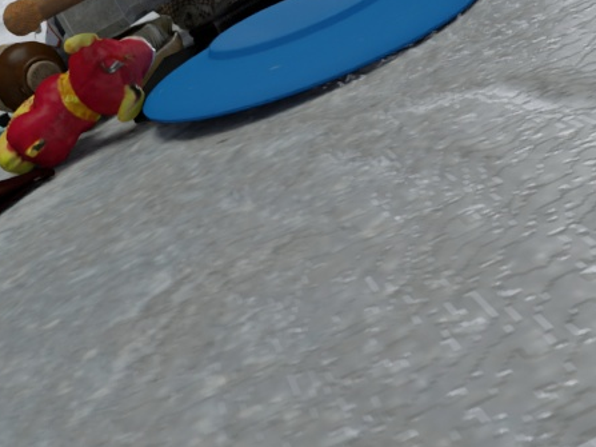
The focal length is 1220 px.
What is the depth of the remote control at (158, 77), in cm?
89.8
